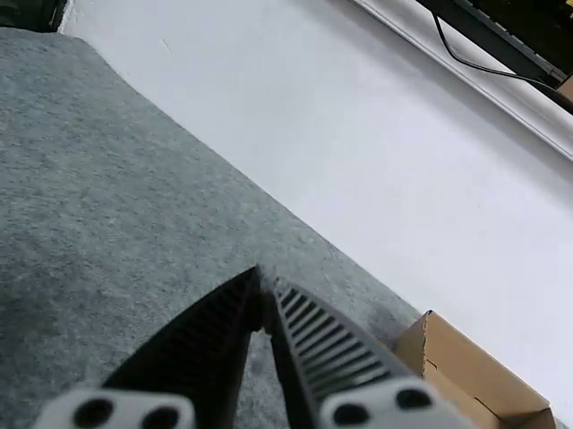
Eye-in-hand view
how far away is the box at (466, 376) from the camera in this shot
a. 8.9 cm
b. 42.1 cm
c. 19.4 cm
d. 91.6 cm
b. 42.1 cm
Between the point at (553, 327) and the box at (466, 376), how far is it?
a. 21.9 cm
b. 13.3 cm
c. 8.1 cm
b. 13.3 cm
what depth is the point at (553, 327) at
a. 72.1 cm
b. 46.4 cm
b. 46.4 cm
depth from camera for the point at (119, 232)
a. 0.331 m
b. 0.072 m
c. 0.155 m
a. 0.331 m
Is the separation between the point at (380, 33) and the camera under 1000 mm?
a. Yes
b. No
a. Yes
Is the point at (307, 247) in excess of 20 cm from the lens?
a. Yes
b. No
a. Yes
